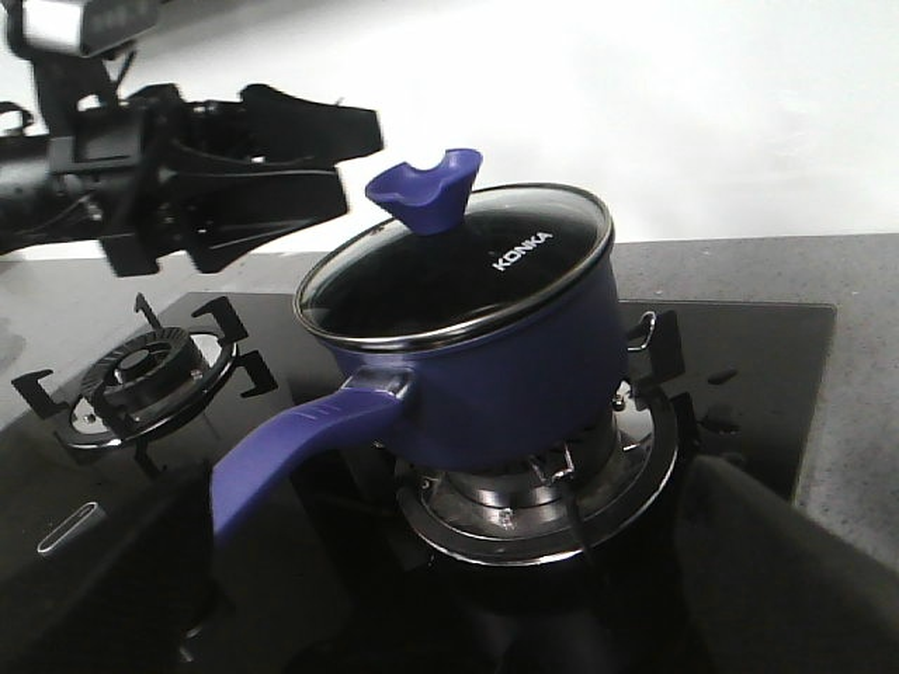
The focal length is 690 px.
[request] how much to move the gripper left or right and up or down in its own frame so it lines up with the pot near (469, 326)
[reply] Right by 0.6 cm and down by 3.8 cm.
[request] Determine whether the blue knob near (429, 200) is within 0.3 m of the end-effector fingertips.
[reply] yes
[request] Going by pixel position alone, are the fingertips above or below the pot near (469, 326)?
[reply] Below.
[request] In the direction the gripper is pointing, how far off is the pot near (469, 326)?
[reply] Roughly 18.4 cm.
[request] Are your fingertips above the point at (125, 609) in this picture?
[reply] Yes.
